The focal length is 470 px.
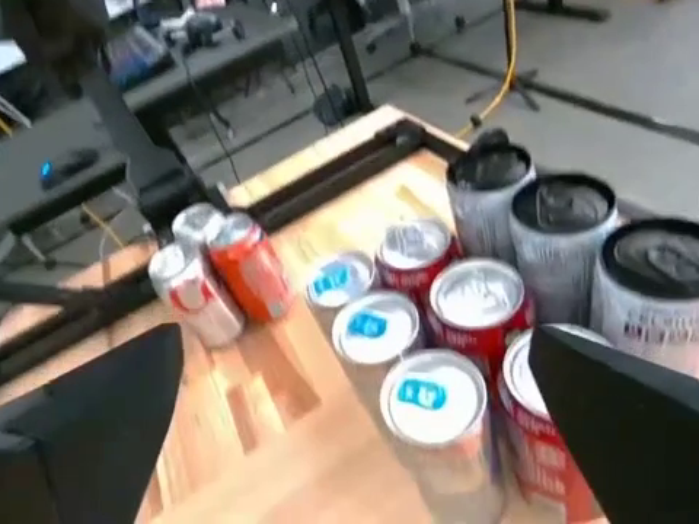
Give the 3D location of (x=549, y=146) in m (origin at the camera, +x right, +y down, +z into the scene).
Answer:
(0.878, -0.511, 2.125)

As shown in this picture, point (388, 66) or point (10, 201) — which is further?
point (388, 66)

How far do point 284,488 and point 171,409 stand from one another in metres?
0.304

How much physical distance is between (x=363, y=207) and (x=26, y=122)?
2.658 m

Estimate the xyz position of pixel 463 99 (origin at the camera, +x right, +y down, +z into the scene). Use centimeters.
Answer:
(62.7, -89.8, 264.2)

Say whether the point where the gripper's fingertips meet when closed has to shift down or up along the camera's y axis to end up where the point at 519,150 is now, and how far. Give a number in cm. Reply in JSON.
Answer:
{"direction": "up", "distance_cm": 9.3}

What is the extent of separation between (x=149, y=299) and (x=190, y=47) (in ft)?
2.121

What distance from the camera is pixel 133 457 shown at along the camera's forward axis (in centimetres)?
8.1

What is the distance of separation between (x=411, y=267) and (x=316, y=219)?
0.383 m

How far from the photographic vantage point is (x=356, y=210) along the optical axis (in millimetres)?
678

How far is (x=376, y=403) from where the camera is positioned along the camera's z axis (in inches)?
11.44

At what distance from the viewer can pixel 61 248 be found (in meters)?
2.707

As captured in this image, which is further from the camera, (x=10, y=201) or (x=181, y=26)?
(x=181, y=26)

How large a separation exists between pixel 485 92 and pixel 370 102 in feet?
2.283

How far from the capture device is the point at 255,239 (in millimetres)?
496

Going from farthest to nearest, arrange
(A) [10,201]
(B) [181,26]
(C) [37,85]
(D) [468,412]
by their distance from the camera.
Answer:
(C) [37,85]
(B) [181,26]
(A) [10,201]
(D) [468,412]

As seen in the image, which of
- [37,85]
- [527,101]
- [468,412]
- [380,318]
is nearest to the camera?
[468,412]

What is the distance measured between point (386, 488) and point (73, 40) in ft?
1.266

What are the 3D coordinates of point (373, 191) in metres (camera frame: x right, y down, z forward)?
(0.034, -0.104, 0.699)

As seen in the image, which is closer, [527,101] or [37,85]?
[527,101]

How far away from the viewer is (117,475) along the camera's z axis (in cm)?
7.6

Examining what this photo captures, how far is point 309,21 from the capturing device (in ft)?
11.300

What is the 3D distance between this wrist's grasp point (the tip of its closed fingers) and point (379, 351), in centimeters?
15.8

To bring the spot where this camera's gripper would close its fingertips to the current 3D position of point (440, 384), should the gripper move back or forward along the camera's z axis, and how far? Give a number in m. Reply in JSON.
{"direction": "forward", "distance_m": 0.130}

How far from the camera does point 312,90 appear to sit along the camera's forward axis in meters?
3.263

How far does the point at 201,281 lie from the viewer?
492 millimetres

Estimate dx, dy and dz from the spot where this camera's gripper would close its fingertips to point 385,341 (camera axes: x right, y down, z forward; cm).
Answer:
(1.5, 2.6, 15.9)
